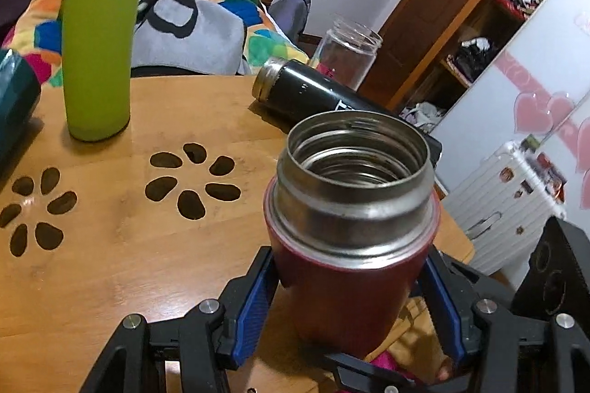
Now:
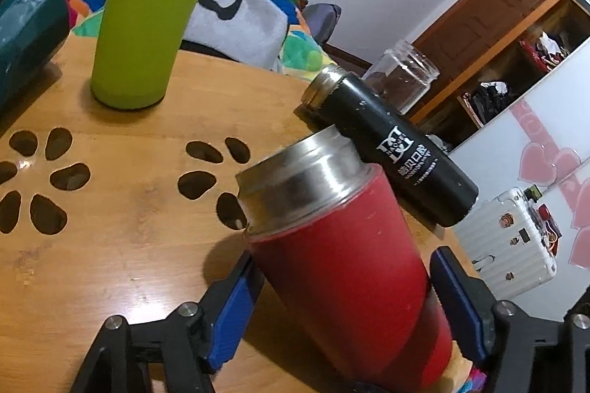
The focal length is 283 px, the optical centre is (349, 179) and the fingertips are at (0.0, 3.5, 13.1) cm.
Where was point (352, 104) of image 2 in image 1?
[295, 89]
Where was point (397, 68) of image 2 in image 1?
[337, 45]
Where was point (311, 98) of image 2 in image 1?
[259, 92]
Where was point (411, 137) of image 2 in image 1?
[357, 107]
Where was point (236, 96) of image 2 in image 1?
[192, 106]
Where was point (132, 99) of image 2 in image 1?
[101, 130]
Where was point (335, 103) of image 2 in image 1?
[281, 92]
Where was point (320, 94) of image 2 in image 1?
[265, 86]
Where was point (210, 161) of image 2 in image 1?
[171, 166]
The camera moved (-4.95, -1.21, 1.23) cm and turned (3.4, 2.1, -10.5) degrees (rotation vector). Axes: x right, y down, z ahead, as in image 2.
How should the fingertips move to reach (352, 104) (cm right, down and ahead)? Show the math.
In image 1: (295, 89)
Lens distortion: small
With the camera's turn undone = (295, 89) rotated by (-3.4, -2.1, 10.5) degrees = (301, 97)
Shift in x = 301 - 352 = -51 px
Pixels from centre = 301 - 349 = -48 px
Depth = (focal length * move right - pixels from centre * move ahead) / shift = (283 * (-4.95) - (-48) * 1.23) / (-51) = (-1400.85 - (-59.04)) / (-51) = -1341.81 / (-51) = 26.3 cm
Right of the camera ~ 0.3 cm
Down from the camera ~ -7.2 cm
From the fingertips = (right, down, depth) - fingertips = (0.3, -7.2, 26.3) - (0.0, 3.5, 13.1) = (0.3, -10.7, 13.2) cm
If I closed now, would that point be between the fingertips? no
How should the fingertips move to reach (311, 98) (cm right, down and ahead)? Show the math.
In image 1: (259, 92)
Lens distortion: too large to triangulate
Estimated depth ~ 25.9 cm
Right of the camera ~ -3.6 cm
Down from the camera ~ -7.7 cm
From the fingertips = (right, down, depth) - fingertips = (-3.6, -7.7, 25.9) - (0.0, 3.5, 13.1) = (-3.6, -11.2, 12.8) cm
If I closed now, would that point be between the fingertips? no
